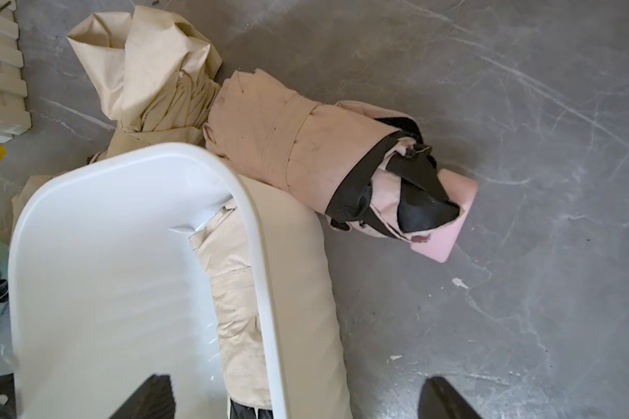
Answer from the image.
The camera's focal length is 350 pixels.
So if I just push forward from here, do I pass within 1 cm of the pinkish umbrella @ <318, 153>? No.
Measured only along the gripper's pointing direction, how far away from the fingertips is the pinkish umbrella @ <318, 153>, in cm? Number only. 14.5
